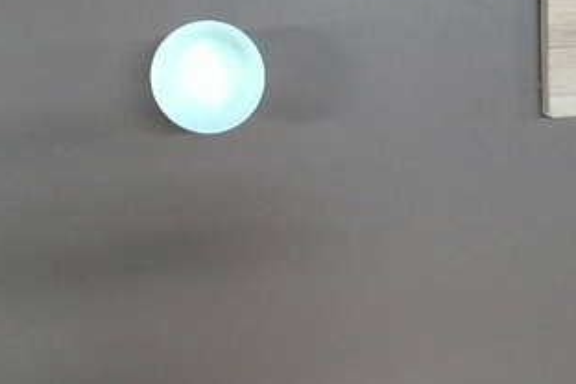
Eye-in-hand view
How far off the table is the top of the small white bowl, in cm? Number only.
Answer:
7.9
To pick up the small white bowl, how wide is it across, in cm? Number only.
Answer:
7.7
